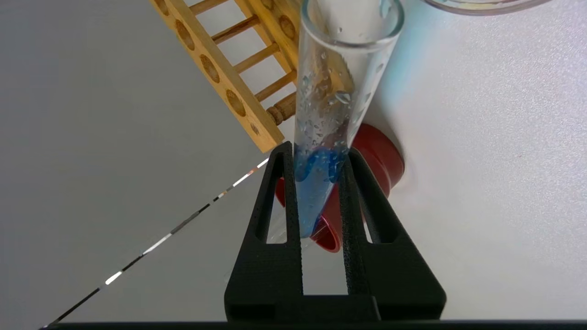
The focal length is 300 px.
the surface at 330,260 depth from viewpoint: 44.8 cm
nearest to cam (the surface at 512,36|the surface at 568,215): the surface at 512,36
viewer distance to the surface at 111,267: 35.9 cm
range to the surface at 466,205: 22.5 cm
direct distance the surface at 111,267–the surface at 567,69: 44.4 cm
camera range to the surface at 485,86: 15.9 cm
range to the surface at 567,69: 12.8 cm
